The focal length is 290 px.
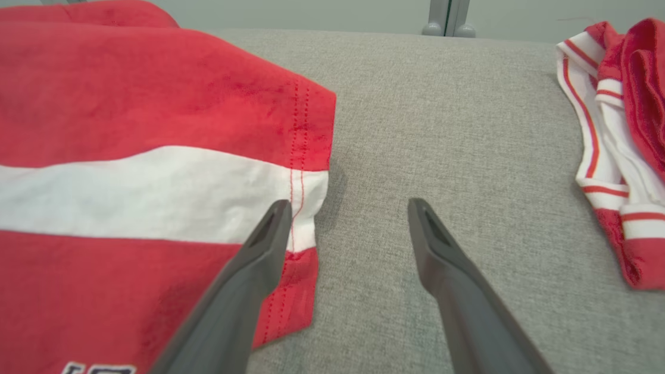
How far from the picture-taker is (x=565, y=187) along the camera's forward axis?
15.9cm

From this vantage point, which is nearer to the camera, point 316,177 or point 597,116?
point 316,177

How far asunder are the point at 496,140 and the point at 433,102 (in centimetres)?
5.5

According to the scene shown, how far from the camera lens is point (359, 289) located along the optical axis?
0.457 feet

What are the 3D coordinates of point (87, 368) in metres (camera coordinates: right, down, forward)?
(-0.082, 0.061, 0.096)

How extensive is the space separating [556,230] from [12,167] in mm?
250

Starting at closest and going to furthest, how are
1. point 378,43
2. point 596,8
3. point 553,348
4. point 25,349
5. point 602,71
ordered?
point 25,349 → point 553,348 → point 602,71 → point 378,43 → point 596,8

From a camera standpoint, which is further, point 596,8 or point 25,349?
point 596,8

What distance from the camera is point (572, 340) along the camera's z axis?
0.117 meters

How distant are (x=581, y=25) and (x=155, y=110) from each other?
0.721 m

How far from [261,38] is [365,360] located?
336 millimetres

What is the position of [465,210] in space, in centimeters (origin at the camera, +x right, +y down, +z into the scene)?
(7.2, 1.3, 15.7)

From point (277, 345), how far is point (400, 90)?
0.196m

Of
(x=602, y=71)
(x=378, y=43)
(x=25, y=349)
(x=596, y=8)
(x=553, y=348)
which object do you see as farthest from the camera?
(x=596, y=8)

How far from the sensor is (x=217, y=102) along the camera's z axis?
13.2 centimetres

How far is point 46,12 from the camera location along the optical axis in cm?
14.1

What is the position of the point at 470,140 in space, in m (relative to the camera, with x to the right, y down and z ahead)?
(0.090, -0.030, 0.189)

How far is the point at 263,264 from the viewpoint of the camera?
0.083 meters

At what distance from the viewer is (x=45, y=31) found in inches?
5.05

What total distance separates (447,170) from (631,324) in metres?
0.107

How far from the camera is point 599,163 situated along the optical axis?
16.2 cm

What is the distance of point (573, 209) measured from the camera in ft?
0.496
